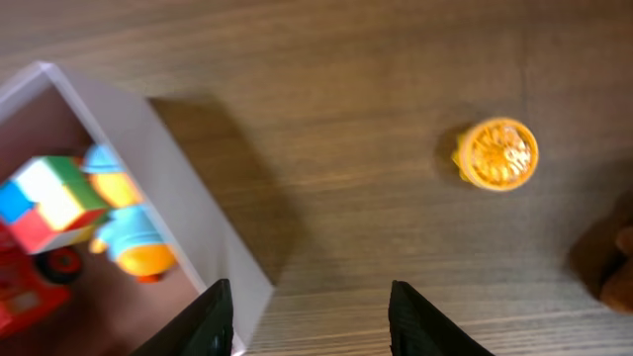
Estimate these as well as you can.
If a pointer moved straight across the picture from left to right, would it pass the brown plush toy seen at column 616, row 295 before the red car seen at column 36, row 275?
No.
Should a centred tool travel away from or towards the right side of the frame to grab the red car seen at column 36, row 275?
Away from.
